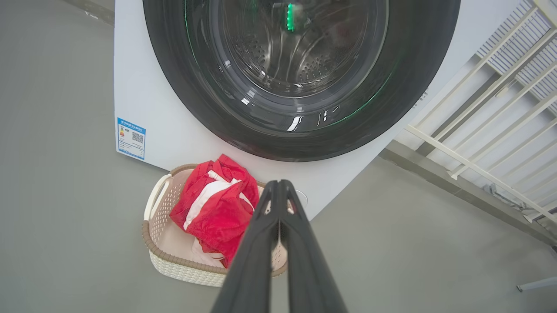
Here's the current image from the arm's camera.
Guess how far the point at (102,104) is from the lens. Roughly 64.9 centimeters.
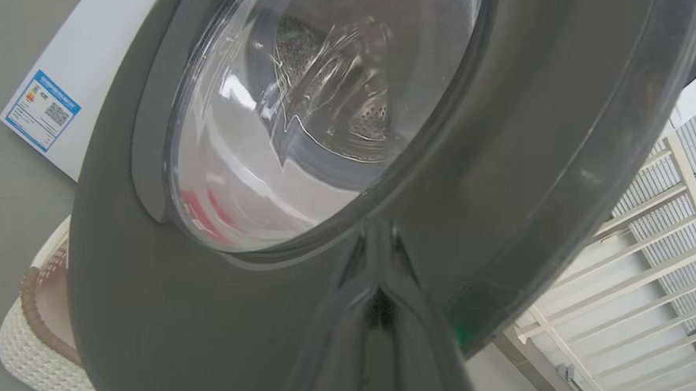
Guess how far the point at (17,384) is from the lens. Roughly 43.9 centimeters.
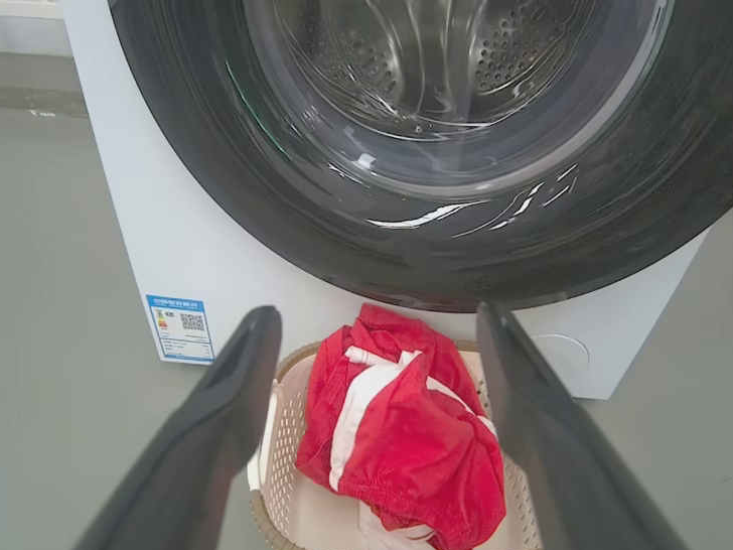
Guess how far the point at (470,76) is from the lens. Roughly 41.8 centimeters.
